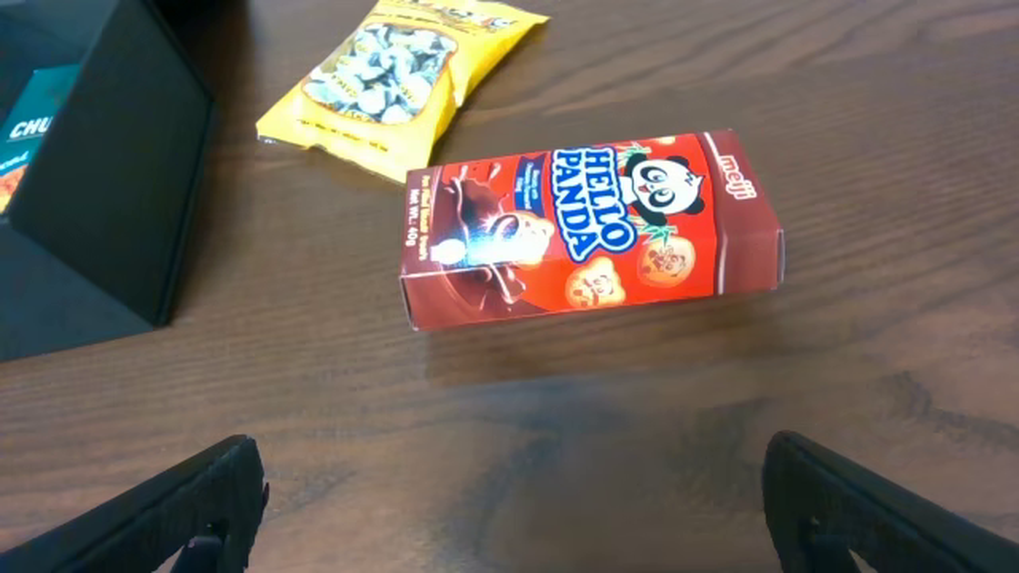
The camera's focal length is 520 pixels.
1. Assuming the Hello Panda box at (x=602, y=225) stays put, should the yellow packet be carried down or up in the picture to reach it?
Down.
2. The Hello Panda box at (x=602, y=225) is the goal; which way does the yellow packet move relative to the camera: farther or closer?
Closer.
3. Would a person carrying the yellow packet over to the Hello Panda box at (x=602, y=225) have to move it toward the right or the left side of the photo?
Right.
